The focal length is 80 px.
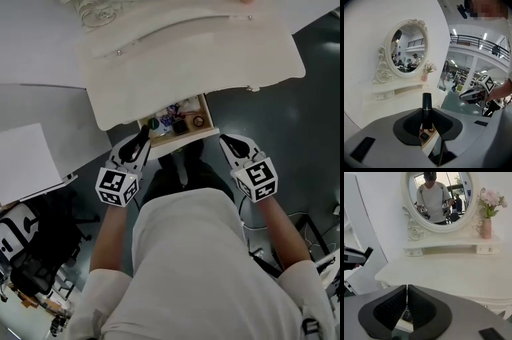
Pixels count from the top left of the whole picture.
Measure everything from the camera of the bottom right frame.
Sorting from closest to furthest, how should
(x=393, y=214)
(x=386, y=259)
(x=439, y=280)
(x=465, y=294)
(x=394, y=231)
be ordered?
(x=465, y=294) < (x=439, y=280) < (x=393, y=214) < (x=394, y=231) < (x=386, y=259)

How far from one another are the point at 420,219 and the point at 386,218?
37.3 cm

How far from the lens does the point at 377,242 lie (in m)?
0.84

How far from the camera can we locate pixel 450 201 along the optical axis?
48.4 centimetres

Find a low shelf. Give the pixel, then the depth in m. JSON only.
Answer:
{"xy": [451, 243], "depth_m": 0.516}

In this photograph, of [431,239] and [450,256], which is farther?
[431,239]

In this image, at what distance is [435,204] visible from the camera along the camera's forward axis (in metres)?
0.51

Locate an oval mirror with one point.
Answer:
[440,190]

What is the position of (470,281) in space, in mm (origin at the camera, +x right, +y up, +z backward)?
(204, -122, -349)

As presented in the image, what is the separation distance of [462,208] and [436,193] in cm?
21.1

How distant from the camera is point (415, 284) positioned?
0.39 meters

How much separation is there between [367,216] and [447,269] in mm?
1025

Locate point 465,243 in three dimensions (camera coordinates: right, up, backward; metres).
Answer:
(0.241, 0.074, -0.487)

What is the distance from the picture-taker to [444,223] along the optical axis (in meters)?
0.57

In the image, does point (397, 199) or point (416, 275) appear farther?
point (397, 199)

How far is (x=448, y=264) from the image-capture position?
0.48 m

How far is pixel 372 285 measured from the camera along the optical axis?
0.76 metres

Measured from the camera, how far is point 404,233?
2.269ft

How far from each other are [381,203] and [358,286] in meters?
0.93
